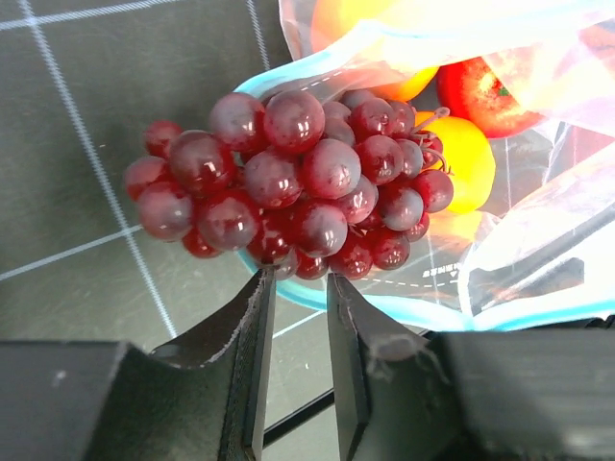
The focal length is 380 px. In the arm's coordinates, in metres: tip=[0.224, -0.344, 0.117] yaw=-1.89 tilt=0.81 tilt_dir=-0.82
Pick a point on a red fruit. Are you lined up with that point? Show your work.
Red fruit: at (148, 170)
Going straight down, the gripper lands at: (293, 274)
Gap right in the image ≈ -0.051 m
Gap up in the image ≈ 0.042 m
Image right, in the arm's axes = (cos(yaw), sin(yaw)) = (cos(-1.89), sin(-1.89)) = (-0.314, -0.949)
Image up, in the arm's axes = (-sin(yaw), cos(yaw)) = (0.949, -0.314)
Move = gap right · image right + gap up · image up = -0.051 · (-0.314, -0.949) + 0.042 · (0.949, -0.314) = (0.056, 0.035) m
Target = tip + move = (0.224, -0.344) + (0.056, 0.035) = (0.280, -0.309) m
Length of the move = √(0.056² + 0.035²) = 0.066 m
Lined up (within 0.02 m)? 0.066 ≥ 0.02, so no
